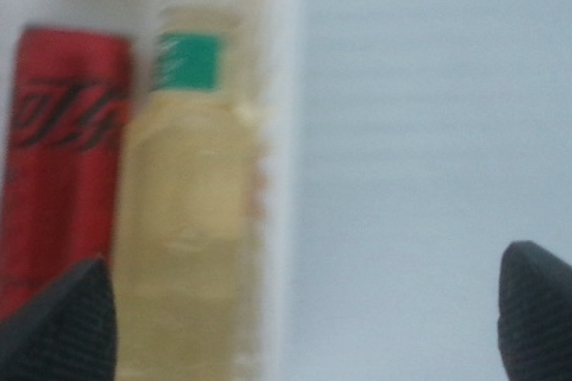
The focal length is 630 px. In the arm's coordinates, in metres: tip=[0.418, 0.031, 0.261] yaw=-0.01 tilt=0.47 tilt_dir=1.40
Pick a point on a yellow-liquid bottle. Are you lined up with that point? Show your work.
Yellow-liquid bottle: pixel (191, 207)
Where the gripper would land: (270, 234)
Gap right in the image ≈ -0.039 m
Gap up in the image ≈ 0.018 m
Image right, in the arm's axes = (cos(yaw), sin(yaw)) = (cos(-0.01), sin(-0.01)) = (1.000, -0.010)
Image up, in the arm's axes = (-sin(yaw), cos(yaw)) = (0.010, 1.000)
Move = gap right * image right + gap up * image up = -0.039 * (1.000, -0.010) + 0.018 * (0.010, 1.000) = (-0.039, 0.018) m
Target = tip + move = (0.418, 0.031) + (-0.039, 0.018) = (0.379, 0.049) m
Length of the move = sqrt((-0.039)^2 + 0.018^2) = 0.043 m
Lined up (within 0.02 m)? 0.043 >= 0.02, so no
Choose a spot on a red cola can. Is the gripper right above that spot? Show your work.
Red cola can: pixel (62, 170)
Where the gripper would land: (270, 234)
Gap right in the image ≈ -0.096 m
Gap up in the image ≈ 0.036 m
Image right, in the arm's axes = (cos(yaw), sin(yaw)) = (cos(-0.01), sin(-0.01)) = (1.000, -0.010)
Image up, in the arm's axes = (-sin(yaw), cos(yaw)) = (0.010, 1.000)
Move = gap right * image right + gap up * image up = -0.096 * (1.000, -0.010) + 0.036 * (0.010, 1.000) = (-0.096, 0.037) m
Target = tip + move = (0.418, 0.031) + (-0.096, 0.037) = (0.322, 0.068) m
Length of the move = sqrt((-0.096)^2 + 0.037^2) = 0.103 m
Lined up (within 0.02 m)? 0.103 >= 0.02, so no
